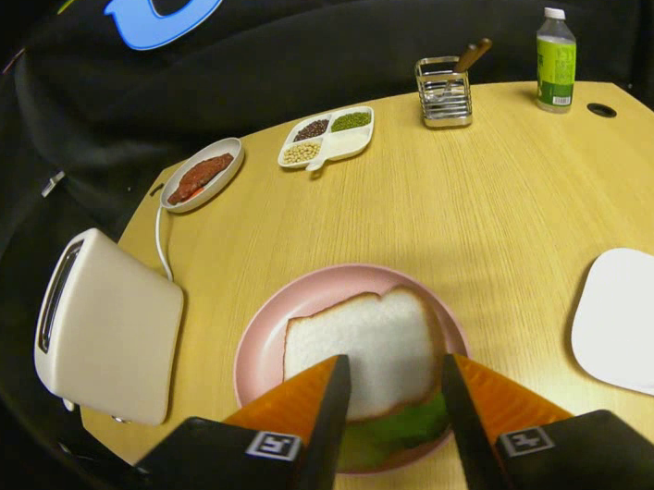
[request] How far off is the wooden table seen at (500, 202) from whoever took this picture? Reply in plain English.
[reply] Looking through the camera, the wooden table seen at (500, 202) is about 28.4 cm away.
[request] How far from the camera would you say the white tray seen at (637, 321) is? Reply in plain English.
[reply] The photo places the white tray seen at (637, 321) at a depth of 13.6 cm.
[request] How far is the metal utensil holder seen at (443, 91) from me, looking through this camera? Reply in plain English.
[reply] From the viewpoint of this photo, the metal utensil holder seen at (443, 91) is 35.6 cm away.
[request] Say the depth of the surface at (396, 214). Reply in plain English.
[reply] The surface at (396, 214) lies at roughly 33.1 cm from the camera.
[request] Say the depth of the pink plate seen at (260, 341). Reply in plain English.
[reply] The camera is separated from the pink plate seen at (260, 341) by 25.9 cm.
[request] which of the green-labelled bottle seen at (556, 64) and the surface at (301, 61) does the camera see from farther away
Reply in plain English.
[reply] Of the green-labelled bottle seen at (556, 64) and the surface at (301, 61), the one sitting further away is the surface at (301, 61).
